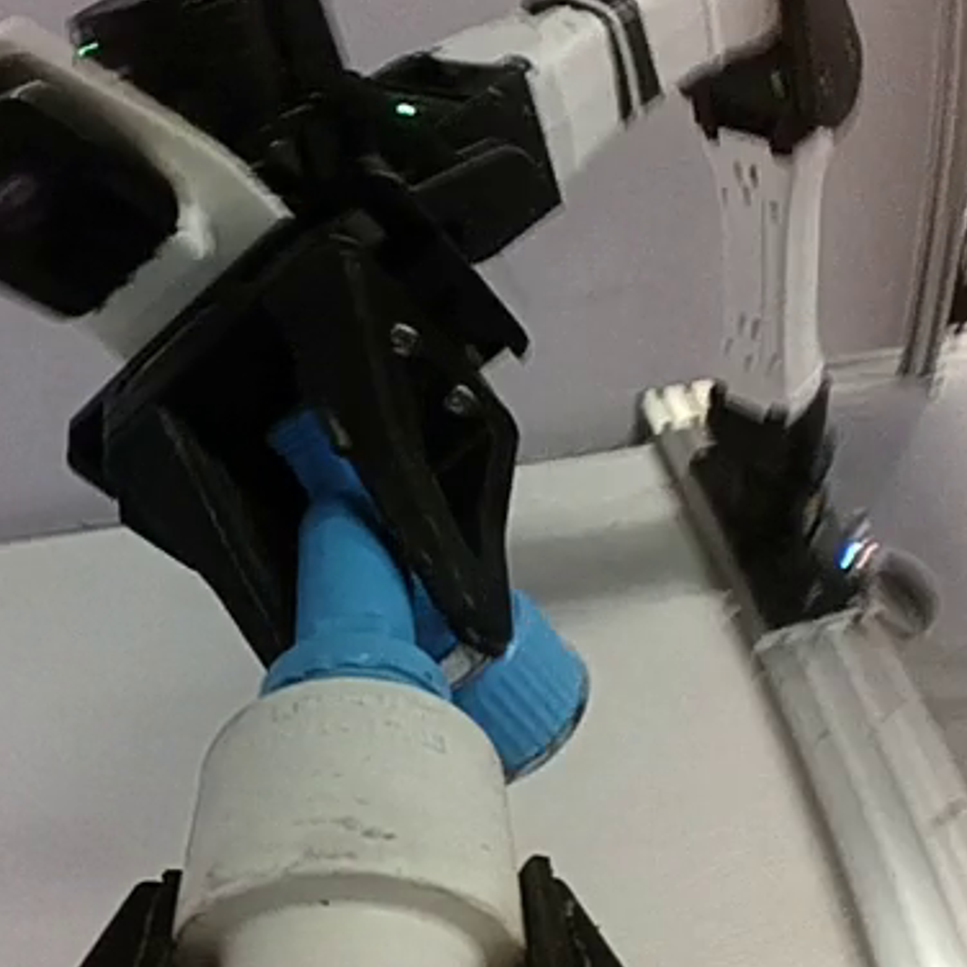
Q1. Measure the gap from the fingertips to the white fitting at pixel x=348, y=911. Answer in inches.
A1. approx. 1 inch

